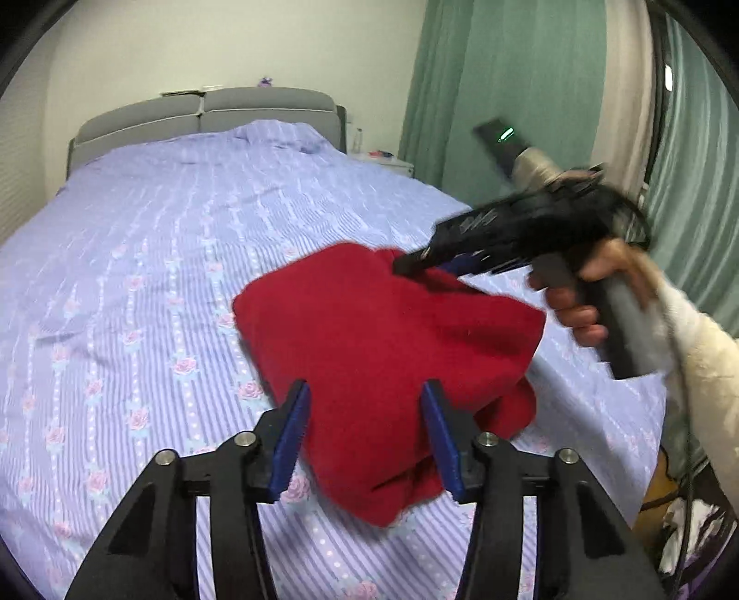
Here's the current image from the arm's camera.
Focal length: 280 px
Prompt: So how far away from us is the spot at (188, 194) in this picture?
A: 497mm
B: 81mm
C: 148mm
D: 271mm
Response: A

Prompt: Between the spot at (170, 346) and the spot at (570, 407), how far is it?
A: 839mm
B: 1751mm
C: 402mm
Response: C

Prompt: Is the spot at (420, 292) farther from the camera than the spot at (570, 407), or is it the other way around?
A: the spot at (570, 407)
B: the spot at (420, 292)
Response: A

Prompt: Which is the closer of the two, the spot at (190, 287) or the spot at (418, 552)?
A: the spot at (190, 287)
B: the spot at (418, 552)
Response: B

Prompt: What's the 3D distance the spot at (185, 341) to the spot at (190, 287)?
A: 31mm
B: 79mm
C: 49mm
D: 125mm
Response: B

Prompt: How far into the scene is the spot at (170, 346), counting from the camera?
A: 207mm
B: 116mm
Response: A

